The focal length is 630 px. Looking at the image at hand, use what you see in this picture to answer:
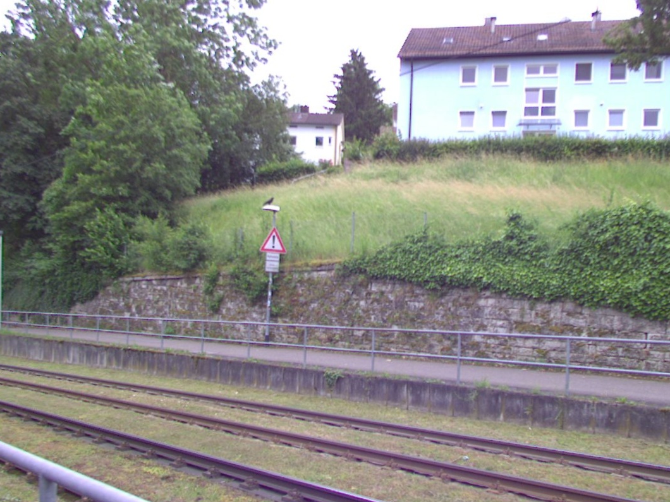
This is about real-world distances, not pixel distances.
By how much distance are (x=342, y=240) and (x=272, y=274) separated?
2.31 m

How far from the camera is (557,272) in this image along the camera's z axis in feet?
41.3

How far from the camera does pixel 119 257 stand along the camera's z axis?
26.5 meters

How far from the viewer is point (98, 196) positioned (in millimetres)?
26023

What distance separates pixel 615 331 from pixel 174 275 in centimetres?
1609

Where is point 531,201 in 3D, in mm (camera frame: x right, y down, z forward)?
(5727, -1384, 18070)

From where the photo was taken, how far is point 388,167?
112 feet

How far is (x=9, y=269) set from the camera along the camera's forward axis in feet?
114

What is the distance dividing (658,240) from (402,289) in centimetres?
615

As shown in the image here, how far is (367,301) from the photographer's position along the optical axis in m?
16.3

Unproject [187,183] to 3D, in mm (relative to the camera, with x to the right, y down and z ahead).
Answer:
(-6322, -2804, 27860)

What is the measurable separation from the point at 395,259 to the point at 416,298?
3.85ft

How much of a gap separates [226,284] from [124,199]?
8541 millimetres

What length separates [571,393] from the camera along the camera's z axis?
930 centimetres

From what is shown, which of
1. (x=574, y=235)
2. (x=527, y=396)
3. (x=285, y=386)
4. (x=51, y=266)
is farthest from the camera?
(x=51, y=266)

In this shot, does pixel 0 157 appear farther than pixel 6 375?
Yes

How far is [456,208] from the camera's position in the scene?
1802 centimetres

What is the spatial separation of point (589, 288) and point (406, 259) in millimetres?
4705

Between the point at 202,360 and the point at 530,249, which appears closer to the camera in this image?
the point at 530,249

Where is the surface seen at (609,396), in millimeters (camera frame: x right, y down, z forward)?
(4253, 2182, 9412)

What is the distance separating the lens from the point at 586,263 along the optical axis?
40.0 ft

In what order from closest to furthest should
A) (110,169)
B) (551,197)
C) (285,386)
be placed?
(285,386), (551,197), (110,169)

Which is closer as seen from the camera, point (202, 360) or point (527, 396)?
point (527, 396)
